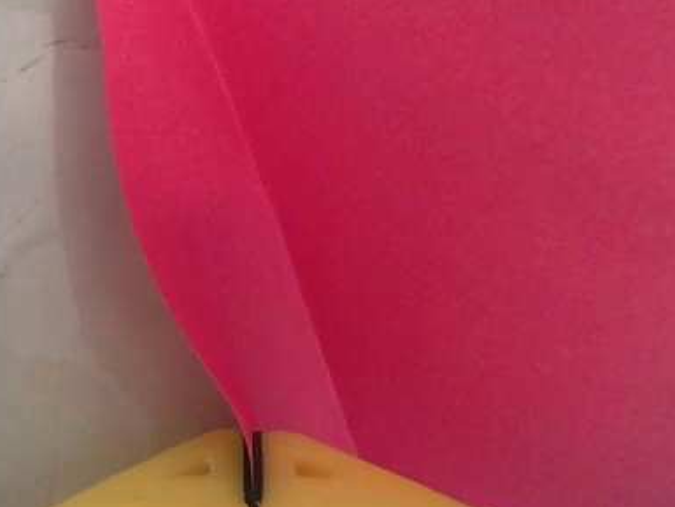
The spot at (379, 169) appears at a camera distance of 10.1cm.
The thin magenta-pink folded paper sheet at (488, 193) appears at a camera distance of 10.4cm.
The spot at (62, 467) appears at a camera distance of 8.2cm.
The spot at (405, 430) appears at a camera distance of 11.3cm.
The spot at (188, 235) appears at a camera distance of 9.1cm.
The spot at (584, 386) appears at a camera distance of 11.4cm.
